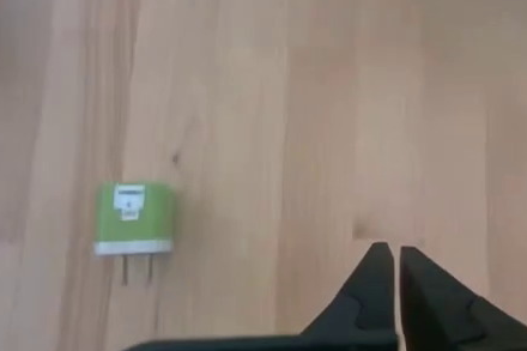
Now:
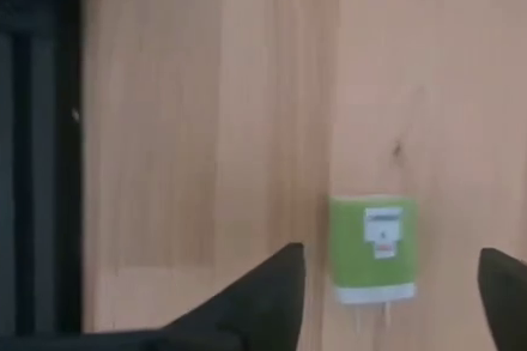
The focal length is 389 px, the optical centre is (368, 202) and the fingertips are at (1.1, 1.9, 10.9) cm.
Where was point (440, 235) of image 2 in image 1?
[210, 219]
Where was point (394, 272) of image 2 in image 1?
[138, 231]
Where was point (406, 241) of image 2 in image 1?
[147, 208]
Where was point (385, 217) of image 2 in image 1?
[131, 192]
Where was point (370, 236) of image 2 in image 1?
[118, 205]
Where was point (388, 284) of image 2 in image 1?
[134, 240]
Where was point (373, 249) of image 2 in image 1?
[121, 214]
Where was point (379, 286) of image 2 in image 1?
[126, 241]
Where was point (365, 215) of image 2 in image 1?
[116, 190]
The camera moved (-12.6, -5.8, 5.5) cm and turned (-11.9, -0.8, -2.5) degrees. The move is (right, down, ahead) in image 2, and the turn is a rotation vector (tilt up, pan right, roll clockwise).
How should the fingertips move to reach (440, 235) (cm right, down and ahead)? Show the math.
In image 1: (210, 219)
Lens distortion: small
Corrected for the turn = (210, 219) rotated by (11.9, 0.8, 2.5) degrees = (215, 131)
Parallax in x = 215 - 440 = -225 px
Pixels from centre = 215 - 368 = -153 px
Depth = (focal length * move right - pixels from centre * move ahead) / parallax = (389 * (-12.6) - (-153) * 5.5) / (-225) = (-4901.4 - (-841.5)) / (-225) = -4059.9 / (-225) = 18.0 cm
Right of the camera = (x - centre x) * depth / focal length = (440 - 368) * 18.0 / 389 = 3.3 cm
Down from the camera = (y - centre y) * depth / focal length = (235 - 202) * 18.0 / 389 = 1.5 cm
From the fingertips = (right, down, depth) - fingertips = (3.3, 1.5, 18.0) - (1.1, 1.9, 10.9) = (2.2, -0.4, 7.1) cm
Between the fingers? no
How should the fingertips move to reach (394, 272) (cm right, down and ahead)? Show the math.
In image 1: (138, 231)
Lens distortion: small
Corrected for the turn = (138, 231) rotated by (11.9, 0.8, 2.5) degrees = (144, 140)
Parallax in x = 144 - 394 = -250 px
Pixels from centre = 144 - 368 = -224 px
Depth = (focal length * move right - pixels from centre * move ahead) / parallax = (389 * (-12.6) - (-224) * 5.5) / (-250) = (-4901.4 - (-1232)) / (-250) = -3669.4 / (-250) = 14.7 cm
Right of the camera = (x - centre x) * depth / focal length = (394 - 368) * 14.7 / 389 = 1.0 cm
Down from the camera = (y - centre y) * depth / focal length = (272 - 202) * 14.7 / 389 = 2.6 cm
From the fingertips = (right, down, depth) - fingertips = (1.0, 2.6, 14.7) - (1.1, 1.9, 10.9) = (-0.1, 0.7, 3.8) cm
Between the fingers? no
